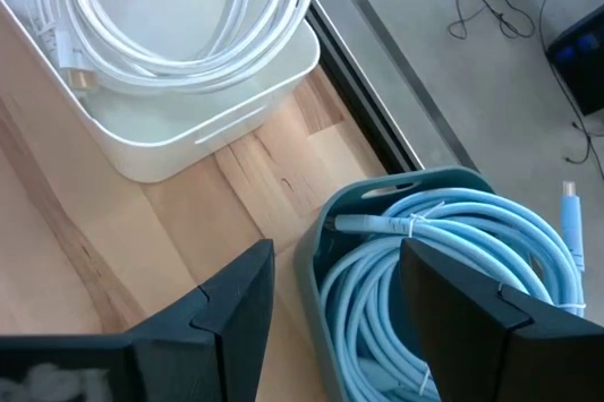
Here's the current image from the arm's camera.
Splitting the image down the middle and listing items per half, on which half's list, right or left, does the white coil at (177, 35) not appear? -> Right
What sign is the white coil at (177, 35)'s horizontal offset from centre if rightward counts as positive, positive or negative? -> Negative
